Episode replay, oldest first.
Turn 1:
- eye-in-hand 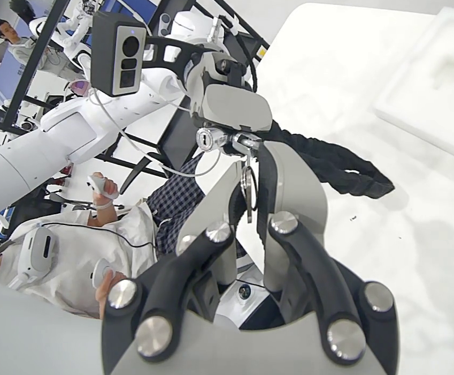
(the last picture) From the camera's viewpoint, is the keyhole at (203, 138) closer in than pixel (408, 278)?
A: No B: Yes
B: Yes

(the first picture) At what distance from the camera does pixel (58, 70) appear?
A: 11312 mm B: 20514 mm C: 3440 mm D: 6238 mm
C: 3440 mm

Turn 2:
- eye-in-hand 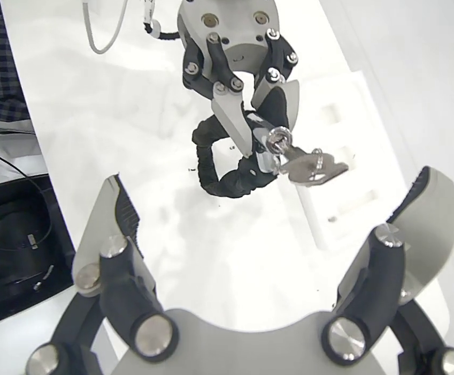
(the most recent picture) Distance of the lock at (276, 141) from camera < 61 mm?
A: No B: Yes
A: No

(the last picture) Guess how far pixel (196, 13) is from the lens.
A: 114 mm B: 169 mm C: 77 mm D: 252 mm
B: 169 mm

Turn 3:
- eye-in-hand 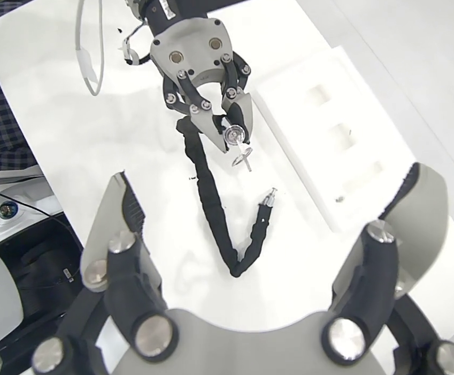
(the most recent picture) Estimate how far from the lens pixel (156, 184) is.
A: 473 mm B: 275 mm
A: 473 mm

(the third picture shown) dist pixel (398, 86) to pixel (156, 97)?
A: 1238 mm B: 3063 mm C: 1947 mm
A: 1238 mm

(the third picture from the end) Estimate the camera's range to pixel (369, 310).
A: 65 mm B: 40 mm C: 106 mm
A: 65 mm

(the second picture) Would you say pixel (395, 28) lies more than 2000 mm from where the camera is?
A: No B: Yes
A: No

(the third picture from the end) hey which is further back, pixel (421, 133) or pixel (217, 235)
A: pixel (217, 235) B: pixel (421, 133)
B: pixel (421, 133)

